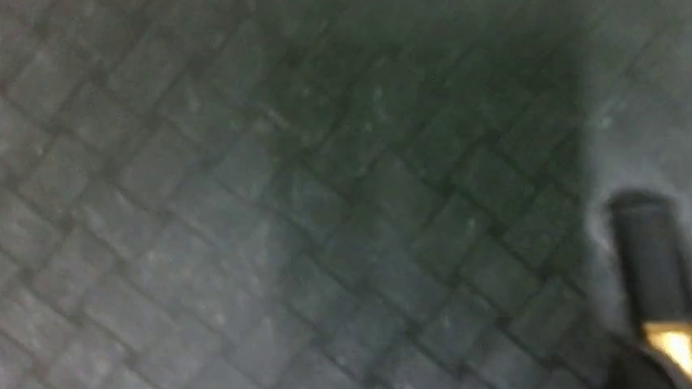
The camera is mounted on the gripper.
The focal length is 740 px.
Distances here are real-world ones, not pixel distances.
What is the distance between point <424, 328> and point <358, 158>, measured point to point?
~2.8 cm
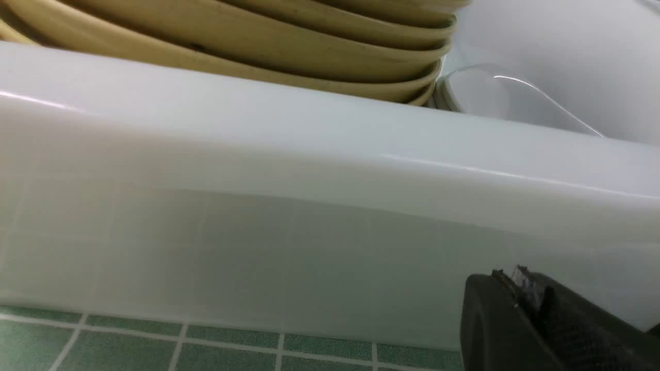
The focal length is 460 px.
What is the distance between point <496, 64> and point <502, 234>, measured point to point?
~35.9 cm
